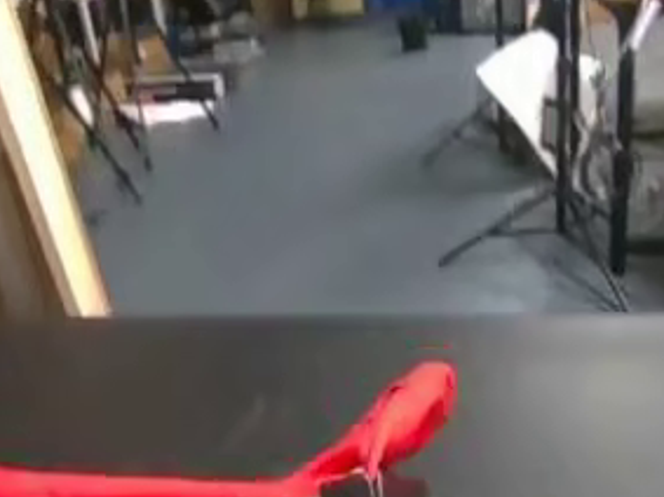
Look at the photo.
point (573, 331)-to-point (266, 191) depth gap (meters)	2.83
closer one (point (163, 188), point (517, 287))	point (517, 287)
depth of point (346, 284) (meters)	2.35
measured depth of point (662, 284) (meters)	2.02
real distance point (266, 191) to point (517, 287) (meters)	1.39
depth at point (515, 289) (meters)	2.16
